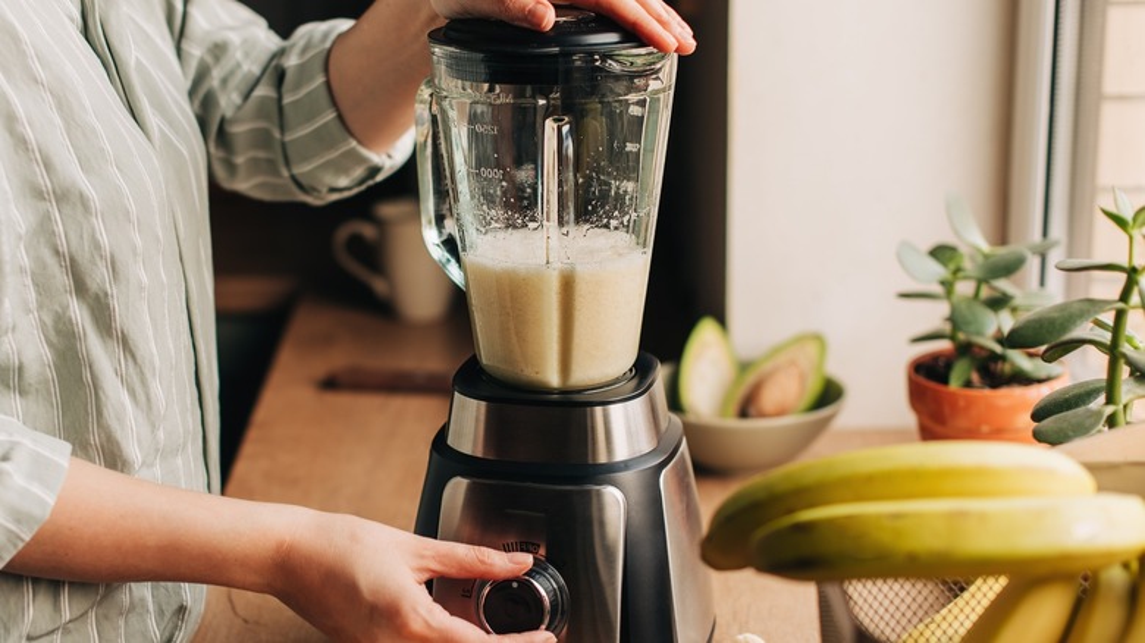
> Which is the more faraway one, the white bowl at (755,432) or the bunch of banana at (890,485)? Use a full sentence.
Checking the white bowl at (755,432) against the bunch of banana at (890,485), the farther from the camera turns out to be the white bowl.
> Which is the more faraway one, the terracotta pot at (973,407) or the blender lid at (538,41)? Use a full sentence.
Checking the terracotta pot at (973,407) against the blender lid at (538,41), the farther from the camera turns out to be the terracotta pot.
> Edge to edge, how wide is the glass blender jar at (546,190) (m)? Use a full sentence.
The true width of the glass blender jar at (546,190) is 0.146 meters.
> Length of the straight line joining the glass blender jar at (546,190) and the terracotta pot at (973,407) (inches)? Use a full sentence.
The direct distance between the glass blender jar at (546,190) and the terracotta pot at (973,407) works out to 14.9 inches.
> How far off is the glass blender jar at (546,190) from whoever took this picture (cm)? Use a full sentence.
Relative to the camera, the glass blender jar at (546,190) sits at a depth of 122.5 centimeters.
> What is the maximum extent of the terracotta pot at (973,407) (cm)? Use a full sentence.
Physically, the terracotta pot at (973,407) is about 11.1 centimeters in length.
